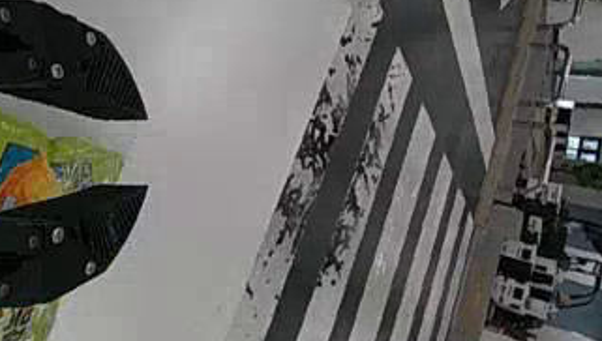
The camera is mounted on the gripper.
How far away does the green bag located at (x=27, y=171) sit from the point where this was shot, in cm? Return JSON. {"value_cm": 24.6}
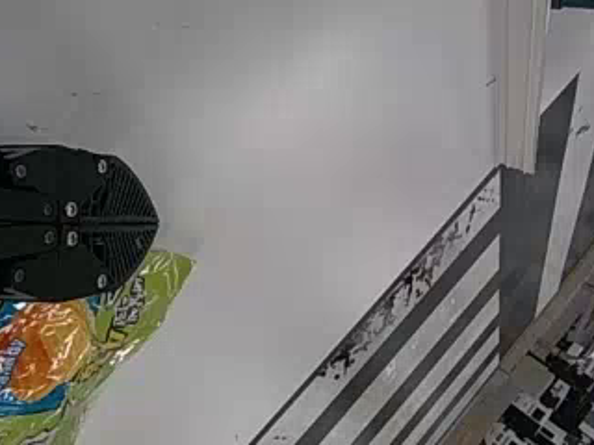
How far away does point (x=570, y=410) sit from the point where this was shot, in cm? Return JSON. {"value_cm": 789.3}
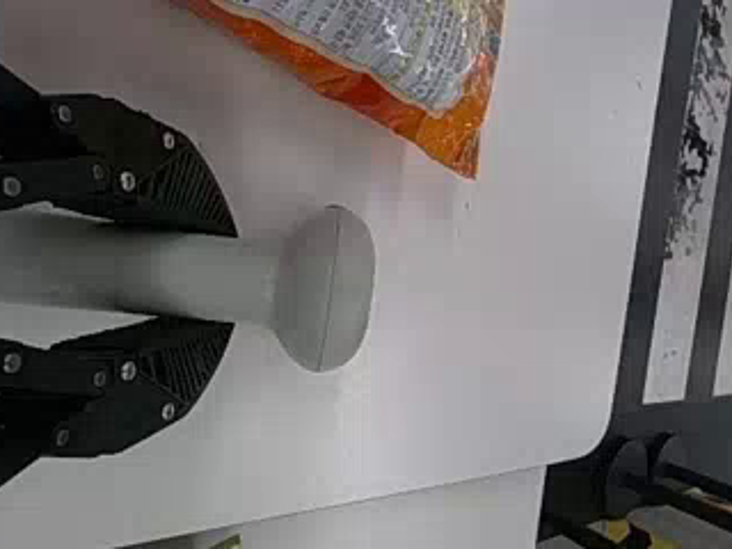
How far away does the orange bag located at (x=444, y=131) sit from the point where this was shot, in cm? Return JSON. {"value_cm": 24.3}
